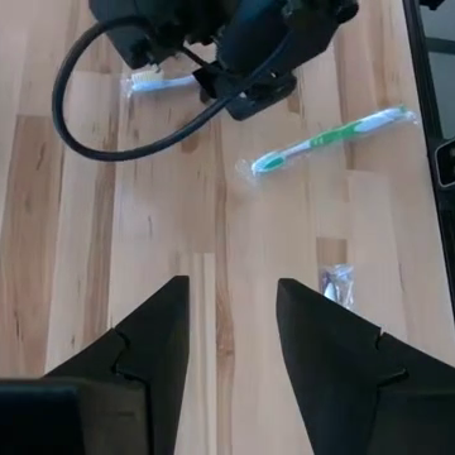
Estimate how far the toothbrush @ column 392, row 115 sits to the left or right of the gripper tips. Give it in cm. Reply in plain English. The lateral offset of the toothbrush @ column 392, row 115 from the gripper fingertips is 18.7 centimeters to the right.
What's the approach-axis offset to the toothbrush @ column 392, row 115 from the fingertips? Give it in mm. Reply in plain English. For the fingertips to be even with the toothbrush @ column 392, row 115, the arm must advance 333 millimeters.
